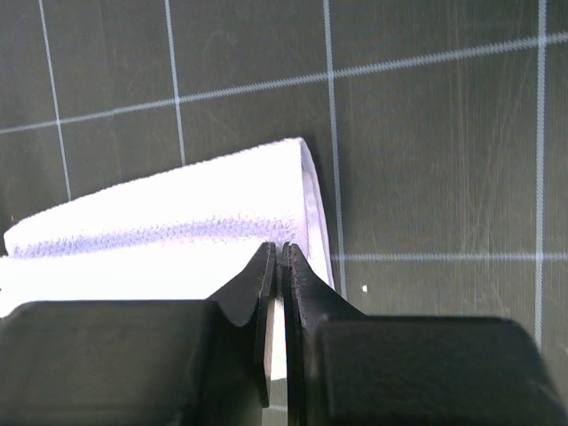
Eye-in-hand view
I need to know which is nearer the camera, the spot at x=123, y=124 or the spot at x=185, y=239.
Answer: the spot at x=185, y=239
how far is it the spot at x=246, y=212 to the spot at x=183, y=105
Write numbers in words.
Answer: nine centimetres
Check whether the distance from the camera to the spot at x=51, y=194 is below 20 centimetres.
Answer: no
